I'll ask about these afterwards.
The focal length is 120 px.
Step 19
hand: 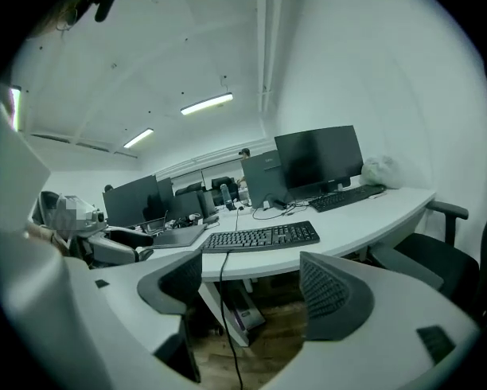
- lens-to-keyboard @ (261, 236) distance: 0.427 m
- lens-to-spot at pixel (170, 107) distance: 2.480 m
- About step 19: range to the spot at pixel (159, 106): 2.346 m
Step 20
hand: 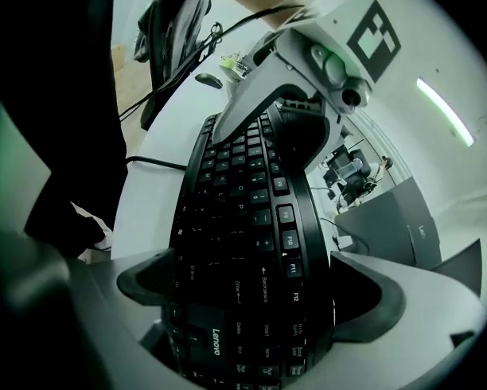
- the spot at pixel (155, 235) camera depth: 0.111 m
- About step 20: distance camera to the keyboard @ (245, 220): 0.100 m
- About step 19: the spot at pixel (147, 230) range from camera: 1.000 m
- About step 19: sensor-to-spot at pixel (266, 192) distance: 0.850 m
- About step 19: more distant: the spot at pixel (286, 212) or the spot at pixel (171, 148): the spot at pixel (171, 148)
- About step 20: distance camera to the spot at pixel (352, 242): 0.327 m
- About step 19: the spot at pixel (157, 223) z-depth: 0.983 m
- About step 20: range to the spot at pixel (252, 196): 0.107 m
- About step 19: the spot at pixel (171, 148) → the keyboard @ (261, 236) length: 4.130 m
